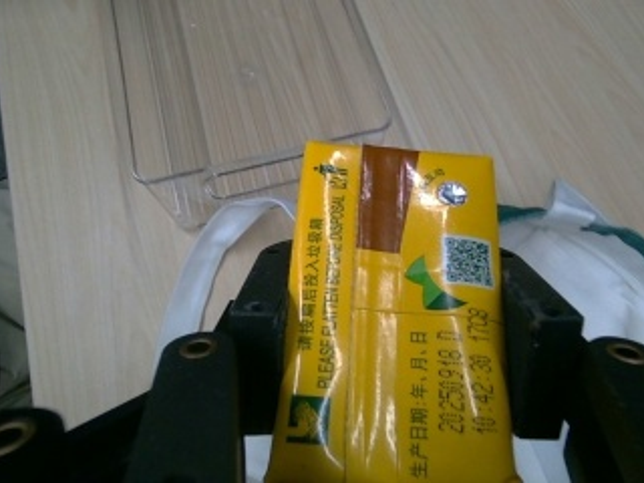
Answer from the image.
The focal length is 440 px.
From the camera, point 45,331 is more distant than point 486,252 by 0.214 m.
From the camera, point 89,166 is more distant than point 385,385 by 0.266 m.
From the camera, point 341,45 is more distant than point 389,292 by 0.303 m.
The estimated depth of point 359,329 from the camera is 0.079 m.
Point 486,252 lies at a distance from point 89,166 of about 0.337 m.
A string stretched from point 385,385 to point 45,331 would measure 0.298 m.
